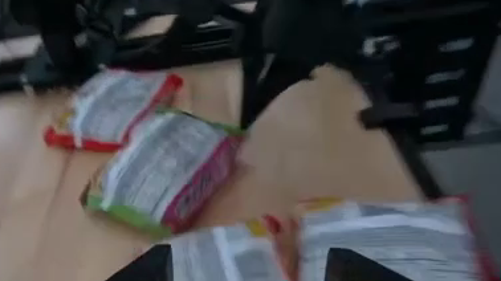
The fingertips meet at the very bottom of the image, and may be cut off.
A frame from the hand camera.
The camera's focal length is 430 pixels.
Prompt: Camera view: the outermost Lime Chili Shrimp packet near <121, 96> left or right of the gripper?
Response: Left.

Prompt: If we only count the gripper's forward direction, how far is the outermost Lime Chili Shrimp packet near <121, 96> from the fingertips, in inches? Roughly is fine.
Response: About 16 inches.

